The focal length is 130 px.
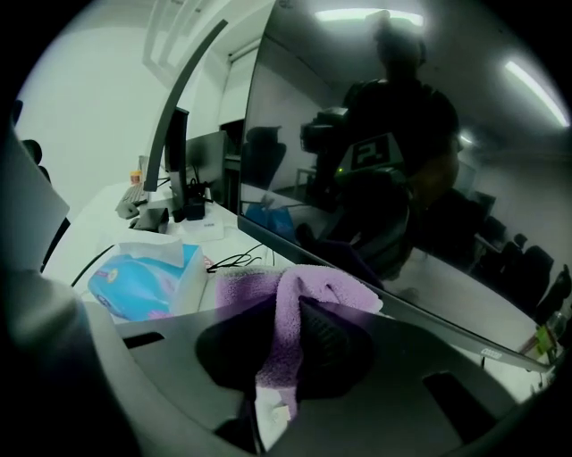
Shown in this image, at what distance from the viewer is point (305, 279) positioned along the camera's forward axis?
105mm

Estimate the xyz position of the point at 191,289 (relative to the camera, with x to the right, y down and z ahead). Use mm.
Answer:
(-127, 78, 143)

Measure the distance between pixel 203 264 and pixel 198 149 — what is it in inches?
20.13

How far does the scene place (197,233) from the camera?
262 mm

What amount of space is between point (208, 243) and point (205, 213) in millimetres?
88

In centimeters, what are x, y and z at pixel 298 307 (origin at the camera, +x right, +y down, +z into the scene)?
(0.7, 6.1, 9.7)

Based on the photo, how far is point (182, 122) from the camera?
243mm

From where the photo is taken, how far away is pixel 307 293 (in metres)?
0.103

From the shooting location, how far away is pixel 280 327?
93 mm

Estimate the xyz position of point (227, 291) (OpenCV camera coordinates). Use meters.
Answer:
(-0.051, 0.051, 0.099)

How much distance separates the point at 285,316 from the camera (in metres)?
0.094

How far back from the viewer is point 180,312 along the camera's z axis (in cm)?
10.9

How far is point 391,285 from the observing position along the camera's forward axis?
0.348 feet

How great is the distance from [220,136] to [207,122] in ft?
2.609

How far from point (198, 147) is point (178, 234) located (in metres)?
0.420

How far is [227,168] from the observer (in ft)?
3.292

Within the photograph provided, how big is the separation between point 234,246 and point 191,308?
17.2 centimetres
